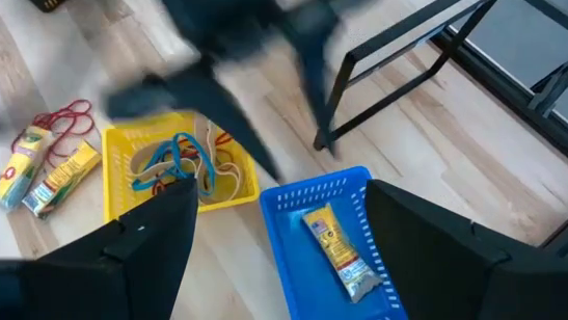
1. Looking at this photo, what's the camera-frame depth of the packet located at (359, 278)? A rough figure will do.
0.33 m
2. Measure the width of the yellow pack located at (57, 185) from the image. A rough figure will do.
0.03 m
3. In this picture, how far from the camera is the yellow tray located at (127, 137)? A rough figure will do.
0.38 m
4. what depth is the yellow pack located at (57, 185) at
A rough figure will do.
0.38 m
